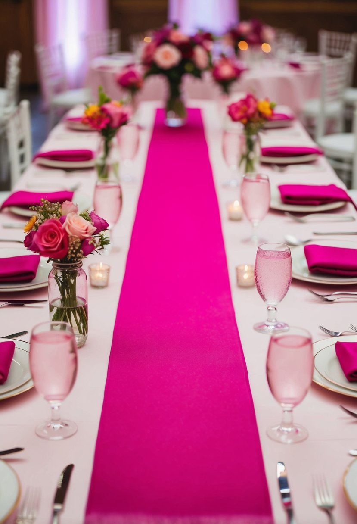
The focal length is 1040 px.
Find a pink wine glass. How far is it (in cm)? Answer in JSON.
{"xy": [54, 373], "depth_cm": 164.4}
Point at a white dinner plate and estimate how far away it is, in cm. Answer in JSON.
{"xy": [76, 199], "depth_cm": 276.8}
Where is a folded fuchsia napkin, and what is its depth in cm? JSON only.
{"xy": [312, 194], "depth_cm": 268.7}
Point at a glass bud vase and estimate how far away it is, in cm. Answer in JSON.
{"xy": [69, 297], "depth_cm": 194.3}
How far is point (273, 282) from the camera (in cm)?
198.8
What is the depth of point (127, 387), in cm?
185.3
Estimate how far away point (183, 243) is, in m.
2.508
